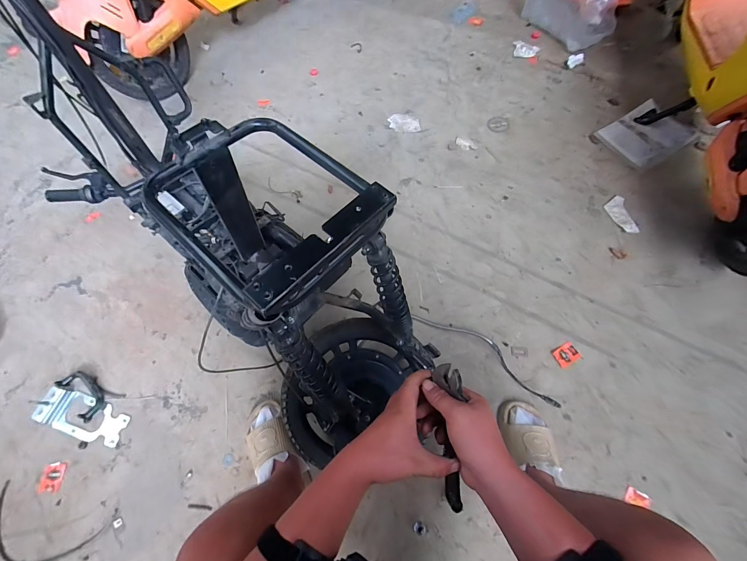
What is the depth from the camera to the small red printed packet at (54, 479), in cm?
83.8
